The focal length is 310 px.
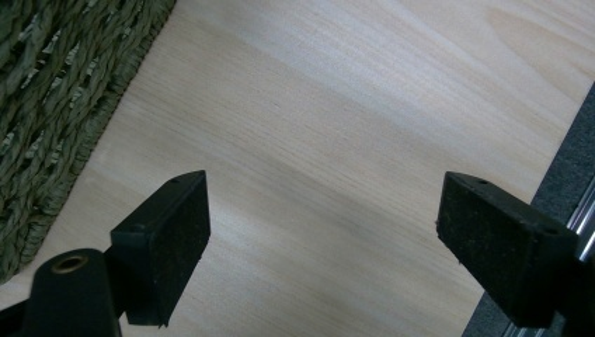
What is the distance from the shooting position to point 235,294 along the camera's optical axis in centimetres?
14.2

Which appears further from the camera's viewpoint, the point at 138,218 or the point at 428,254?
the point at 428,254

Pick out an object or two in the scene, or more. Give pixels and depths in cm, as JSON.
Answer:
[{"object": "basket", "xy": [56, 90], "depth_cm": 10.3}, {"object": "grey floor strip", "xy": [571, 169], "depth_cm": 70.8}]

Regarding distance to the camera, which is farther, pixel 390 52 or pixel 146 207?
pixel 390 52

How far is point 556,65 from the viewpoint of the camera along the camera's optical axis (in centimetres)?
14.2

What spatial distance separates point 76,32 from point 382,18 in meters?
0.122

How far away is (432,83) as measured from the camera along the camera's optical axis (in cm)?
14.1

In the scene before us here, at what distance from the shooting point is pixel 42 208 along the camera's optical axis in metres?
0.127

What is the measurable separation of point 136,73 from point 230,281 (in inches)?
4.13

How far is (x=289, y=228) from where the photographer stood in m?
0.142

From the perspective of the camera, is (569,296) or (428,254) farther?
(428,254)

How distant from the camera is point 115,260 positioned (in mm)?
65

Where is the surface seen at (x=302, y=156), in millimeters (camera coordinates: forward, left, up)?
(141, -3, 5)

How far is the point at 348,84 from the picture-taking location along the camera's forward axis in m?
0.141

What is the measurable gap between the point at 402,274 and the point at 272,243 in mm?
63

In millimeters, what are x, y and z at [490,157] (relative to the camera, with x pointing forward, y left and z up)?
(143, -91, 5)

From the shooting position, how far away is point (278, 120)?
0.141m

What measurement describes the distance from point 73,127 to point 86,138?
0.036 feet
